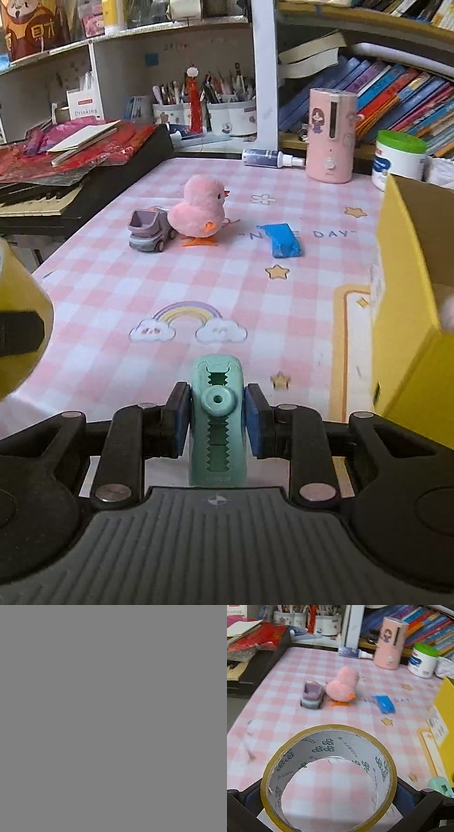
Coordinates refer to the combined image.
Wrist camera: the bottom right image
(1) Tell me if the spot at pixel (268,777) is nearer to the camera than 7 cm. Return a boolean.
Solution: false
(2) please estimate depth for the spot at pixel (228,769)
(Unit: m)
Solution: Around 0.276 m.
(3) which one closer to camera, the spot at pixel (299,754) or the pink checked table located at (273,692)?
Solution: I'd say the spot at pixel (299,754).
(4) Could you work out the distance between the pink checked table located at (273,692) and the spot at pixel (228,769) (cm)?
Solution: Around 22.6 cm.
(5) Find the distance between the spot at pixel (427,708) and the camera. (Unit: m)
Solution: Roughly 0.512 m from the viewpoint.
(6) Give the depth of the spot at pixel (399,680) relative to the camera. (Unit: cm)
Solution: Roughly 61.0 cm from the viewpoint.
